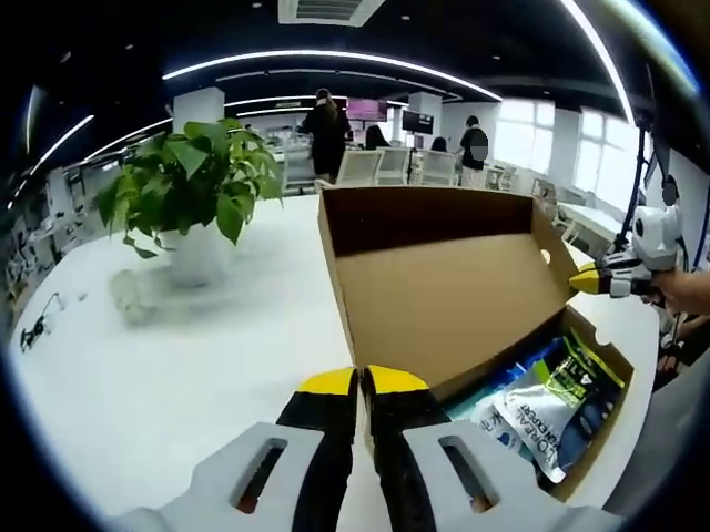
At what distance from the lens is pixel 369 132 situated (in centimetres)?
267.6

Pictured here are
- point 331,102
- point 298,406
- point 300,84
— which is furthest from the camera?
point 300,84

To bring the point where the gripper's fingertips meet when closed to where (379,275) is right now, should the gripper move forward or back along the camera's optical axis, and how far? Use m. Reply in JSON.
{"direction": "forward", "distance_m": 0.063}

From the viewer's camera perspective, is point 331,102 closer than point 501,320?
No

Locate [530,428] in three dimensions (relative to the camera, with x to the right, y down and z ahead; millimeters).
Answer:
(145, 143, 125)

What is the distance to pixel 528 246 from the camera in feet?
0.816

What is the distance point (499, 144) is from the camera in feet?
14.613

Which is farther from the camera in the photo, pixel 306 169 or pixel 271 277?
pixel 306 169

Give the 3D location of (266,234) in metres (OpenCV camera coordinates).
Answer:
(-0.255, -0.077, 0.583)

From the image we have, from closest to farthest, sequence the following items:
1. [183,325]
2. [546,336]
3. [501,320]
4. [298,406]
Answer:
1. [298,406]
2. [501,320]
3. [546,336]
4. [183,325]

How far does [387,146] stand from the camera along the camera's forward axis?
8.400 feet

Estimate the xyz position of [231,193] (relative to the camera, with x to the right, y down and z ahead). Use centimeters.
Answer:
(-21.3, -11.3, 32.4)

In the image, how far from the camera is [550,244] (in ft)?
0.786

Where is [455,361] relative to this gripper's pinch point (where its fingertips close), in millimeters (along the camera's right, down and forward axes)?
(73, 25, 35)

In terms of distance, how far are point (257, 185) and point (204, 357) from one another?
31.1 centimetres

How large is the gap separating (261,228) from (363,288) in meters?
0.533

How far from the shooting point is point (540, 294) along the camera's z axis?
215mm

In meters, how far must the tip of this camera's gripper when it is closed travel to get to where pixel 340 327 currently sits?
0.202

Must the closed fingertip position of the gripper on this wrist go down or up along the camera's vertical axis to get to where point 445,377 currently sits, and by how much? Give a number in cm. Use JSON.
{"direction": "down", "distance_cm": 3.4}

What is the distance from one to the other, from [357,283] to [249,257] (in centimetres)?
38.4

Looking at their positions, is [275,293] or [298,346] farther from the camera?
[275,293]

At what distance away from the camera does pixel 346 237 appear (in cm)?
19.6

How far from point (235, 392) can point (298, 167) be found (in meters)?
2.990

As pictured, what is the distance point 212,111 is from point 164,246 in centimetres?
550.2

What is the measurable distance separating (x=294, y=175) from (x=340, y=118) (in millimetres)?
954

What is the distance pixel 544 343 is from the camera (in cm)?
21.7

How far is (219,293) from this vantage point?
0.362 meters
